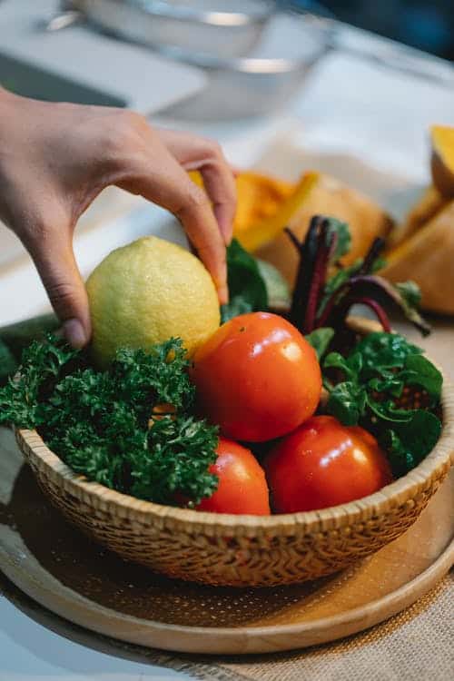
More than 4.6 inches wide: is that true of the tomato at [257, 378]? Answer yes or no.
No
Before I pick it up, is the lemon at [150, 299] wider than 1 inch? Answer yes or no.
Yes
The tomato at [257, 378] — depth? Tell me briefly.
It's 23.5 inches away.
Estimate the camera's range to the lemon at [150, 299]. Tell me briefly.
24.3 inches.
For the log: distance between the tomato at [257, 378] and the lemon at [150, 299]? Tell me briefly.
Approximately 2.9 inches.
